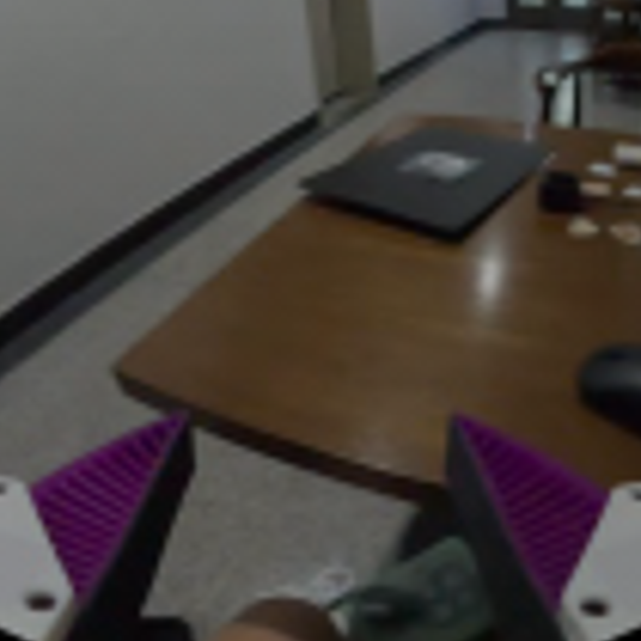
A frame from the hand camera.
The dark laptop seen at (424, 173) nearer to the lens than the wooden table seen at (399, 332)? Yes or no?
no
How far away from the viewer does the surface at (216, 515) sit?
approximately 116.7 centimeters
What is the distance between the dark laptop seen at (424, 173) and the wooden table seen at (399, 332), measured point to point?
approximately 30.4 centimeters
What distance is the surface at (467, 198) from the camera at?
approximately 58.5 centimeters
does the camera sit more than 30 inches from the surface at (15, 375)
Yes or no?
yes
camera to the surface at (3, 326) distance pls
approximately 167.4 centimeters
